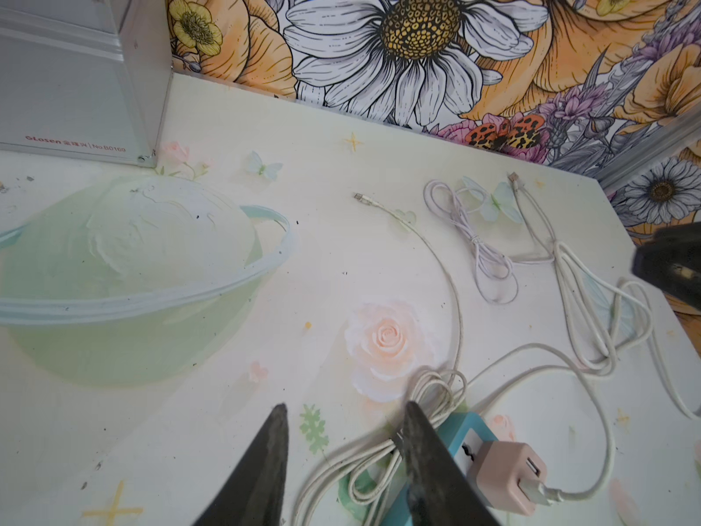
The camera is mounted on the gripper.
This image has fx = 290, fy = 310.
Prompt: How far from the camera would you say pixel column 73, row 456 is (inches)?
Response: About 7.9 inches.

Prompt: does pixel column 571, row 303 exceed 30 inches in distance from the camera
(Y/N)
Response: N.

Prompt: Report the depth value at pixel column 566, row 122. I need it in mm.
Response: About 545 millimeters.

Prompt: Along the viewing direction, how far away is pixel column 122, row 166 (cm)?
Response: About 29.5 centimeters.

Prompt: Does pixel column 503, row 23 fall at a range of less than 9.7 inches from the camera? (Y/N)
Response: N.

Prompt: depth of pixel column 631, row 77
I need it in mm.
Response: About 477 millimeters.

